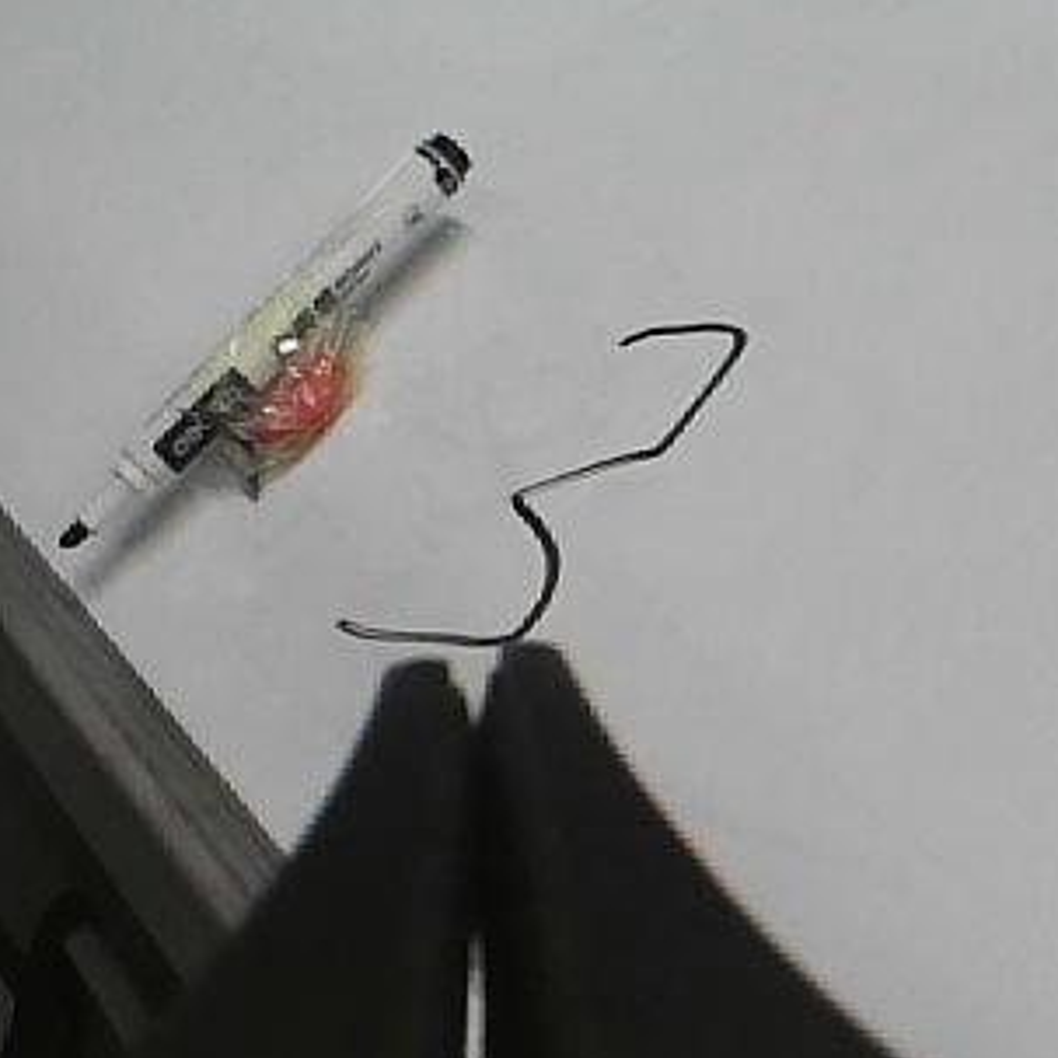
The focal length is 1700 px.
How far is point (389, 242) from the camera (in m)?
0.43
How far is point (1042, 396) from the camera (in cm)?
34.1
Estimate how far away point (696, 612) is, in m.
0.34
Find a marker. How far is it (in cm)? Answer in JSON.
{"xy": [424, 179], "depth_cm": 43.0}
